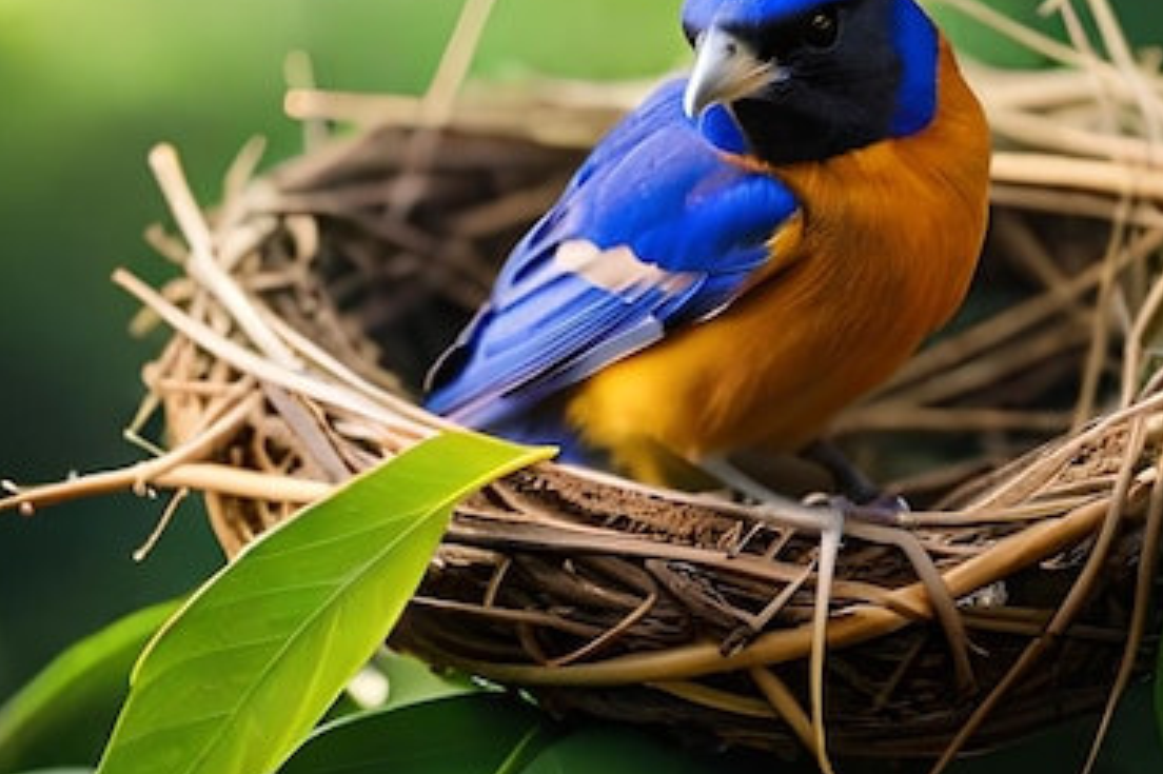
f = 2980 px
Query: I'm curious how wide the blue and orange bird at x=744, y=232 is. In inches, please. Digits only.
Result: 2
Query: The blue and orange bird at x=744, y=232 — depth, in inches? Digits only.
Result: 16
